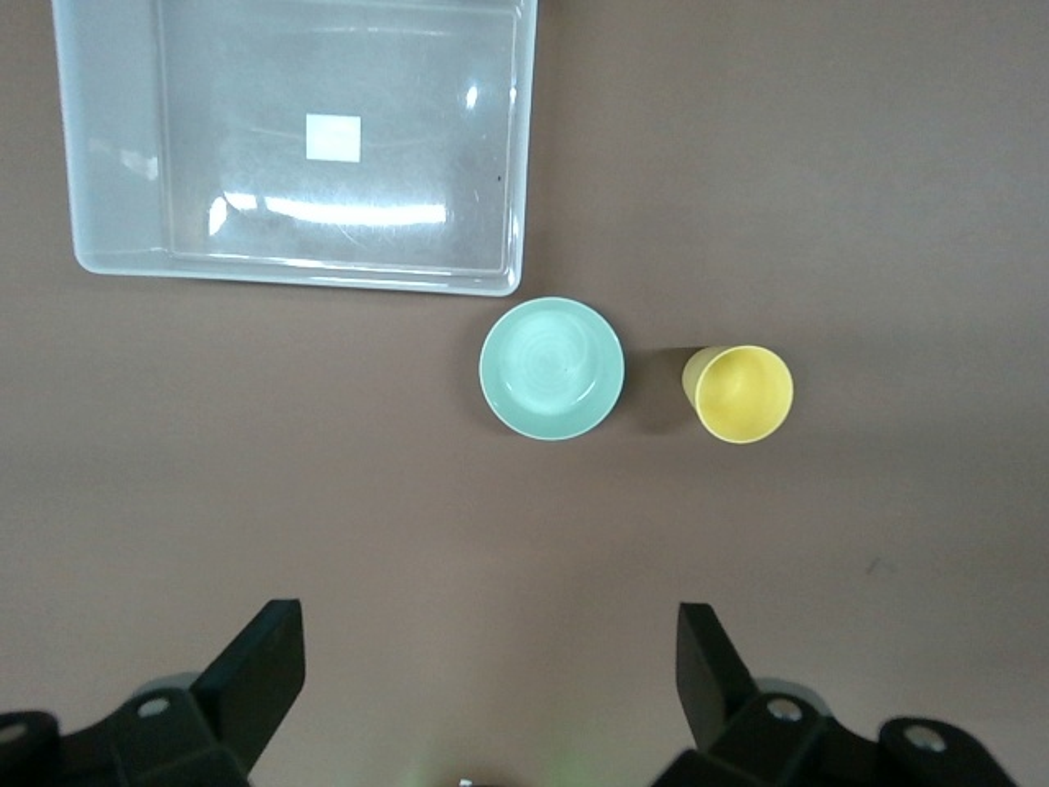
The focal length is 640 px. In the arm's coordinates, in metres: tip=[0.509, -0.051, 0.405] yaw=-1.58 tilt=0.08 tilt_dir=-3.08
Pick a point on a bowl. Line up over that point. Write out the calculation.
Bowl: at (553, 368)
Spot straight below the gripper: (516, 394)
Gap right in the picture ≈ 0.033 m
Gap up in the picture ≈ 0.023 m
Picture right, in the arm's axes = (cos(yaw), sin(yaw)) = (cos(-1.58), sin(-1.58)) = (-0.009, -1.000)
Picture up, in the arm's axes = (-sin(yaw), cos(yaw)) = (1.000, -0.009)
Move = gap right × picture right + gap up × picture up = 0.033 × (-0.009, -1.000) + 0.023 × (1.000, -0.009) = (0.023, -0.033) m
Target = tip + move = (0.509, -0.051) + (0.023, -0.033) = (0.532, -0.084) m
Distance to move = √(0.023² + (-0.033)²) = 0.040 m
Lined up already (within 0.02 m)? 0.040 ≥ 0.02, so no
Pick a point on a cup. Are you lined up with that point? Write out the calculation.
Cup: at (740, 394)
Spot straight below the gripper: (516, 394)
Gap right in the picture ≈ 0.192 m
Gap up in the picture ≈ 0.002 m
Picture right, in the arm's axes = (cos(yaw), sin(yaw)) = (cos(-1.58), sin(-1.58)) = (-0.009, -1.000)
Picture up, in the arm's axes = (-sin(yaw), cos(yaw)) = (1.000, -0.009)
Move = gap right × picture right + gap up × picture up = 0.192 × (-0.009, -1.000) + 0.002 × (1.000, -0.009) = (0.000, -0.192) m
Target = tip + move = (0.509, -0.051) + (0.000, -0.192) = (0.509, -0.243) m
Distance to move = √(0.000² + (-0.192)²) = 0.192 m
Lined up (within 0.02 m)? 0.192 ≥ 0.02, so no
